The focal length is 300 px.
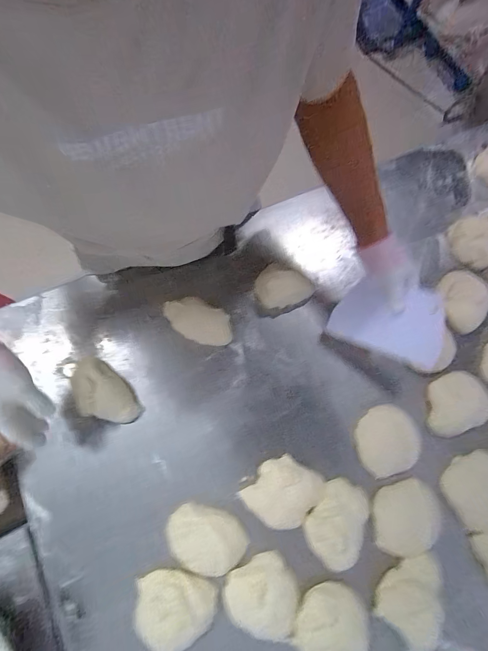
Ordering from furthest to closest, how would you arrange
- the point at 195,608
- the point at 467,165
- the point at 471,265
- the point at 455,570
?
the point at 467,165, the point at 471,265, the point at 455,570, the point at 195,608

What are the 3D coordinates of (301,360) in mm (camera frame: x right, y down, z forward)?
(120, 72, 614)

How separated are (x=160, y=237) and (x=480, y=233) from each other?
0.761 meters

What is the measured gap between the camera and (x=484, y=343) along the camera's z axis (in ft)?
2.012

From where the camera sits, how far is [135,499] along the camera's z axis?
1.729 ft

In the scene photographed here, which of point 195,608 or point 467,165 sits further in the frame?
point 467,165

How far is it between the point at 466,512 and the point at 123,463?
2.067ft

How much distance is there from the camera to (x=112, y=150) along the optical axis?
256mm

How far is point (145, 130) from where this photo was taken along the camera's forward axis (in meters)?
0.250

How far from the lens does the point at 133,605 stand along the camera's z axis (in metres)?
0.472

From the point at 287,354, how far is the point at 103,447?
0.395m

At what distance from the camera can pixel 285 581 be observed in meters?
0.479

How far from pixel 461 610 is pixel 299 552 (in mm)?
276

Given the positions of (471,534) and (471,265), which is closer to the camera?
(471,534)

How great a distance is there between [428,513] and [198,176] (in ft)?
2.012

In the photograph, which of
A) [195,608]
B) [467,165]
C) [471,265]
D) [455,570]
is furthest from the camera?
[467,165]

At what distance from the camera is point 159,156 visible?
27.8 centimetres

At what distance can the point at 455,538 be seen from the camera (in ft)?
1.747

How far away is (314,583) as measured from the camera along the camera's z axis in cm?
49.7

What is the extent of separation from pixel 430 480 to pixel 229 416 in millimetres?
410

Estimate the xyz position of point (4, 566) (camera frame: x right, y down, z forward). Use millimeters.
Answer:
(-393, 395, 487)

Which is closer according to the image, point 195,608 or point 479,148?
point 195,608

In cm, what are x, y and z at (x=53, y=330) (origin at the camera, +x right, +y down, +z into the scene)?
(-38.9, 1.0, 60.7)
